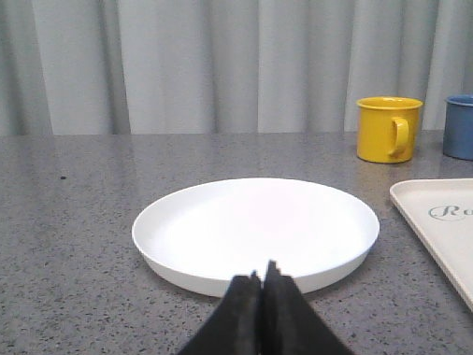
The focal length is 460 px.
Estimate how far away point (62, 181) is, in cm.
51.2
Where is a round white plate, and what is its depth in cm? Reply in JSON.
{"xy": [256, 229], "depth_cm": 38.4}
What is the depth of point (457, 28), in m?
0.669
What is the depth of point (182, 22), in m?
0.657
